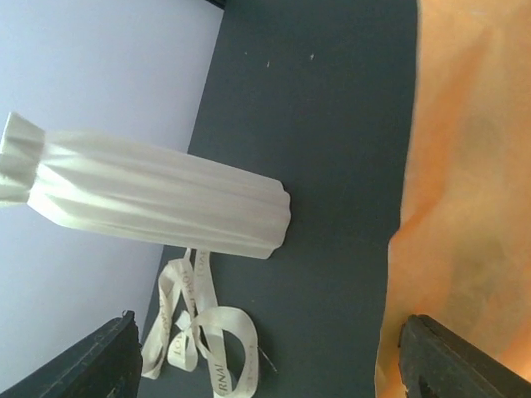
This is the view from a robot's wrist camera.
Looking at the image, the cream ribbon at pixel <179, 279> is positioned relative to the paper at pixel <90, 181> in this vertical direction: down.
If the robot picked up the paper at pixel <90, 181>, it would carry it to the cream ribbon at pixel <179, 279> by moving it to the right in the frame.
the cream ribbon at pixel <179, 279> is the destination; in depth from the camera, the paper at pixel <90, 181> goes farther
